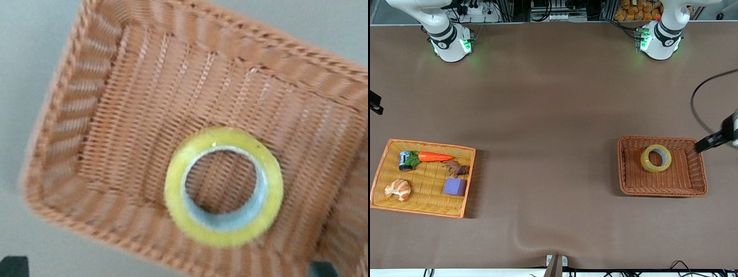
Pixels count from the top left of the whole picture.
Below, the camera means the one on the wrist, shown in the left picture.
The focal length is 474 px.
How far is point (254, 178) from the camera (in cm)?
50.5
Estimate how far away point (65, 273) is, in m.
0.517
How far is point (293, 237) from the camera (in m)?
0.511
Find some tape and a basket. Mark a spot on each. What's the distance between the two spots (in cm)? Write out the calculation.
Tape: at (223, 185), depth ≈ 50.7 cm
Basket: at (67, 139), depth ≈ 47.2 cm
Difference in the image plane ≈ 16.6 cm
Depth difference = 50.7 - 47.2 = 3.5 cm
Total distance = √(difference in the image plane² + depth difference²) = √(16.6² + 3.5²) = 17.0 cm
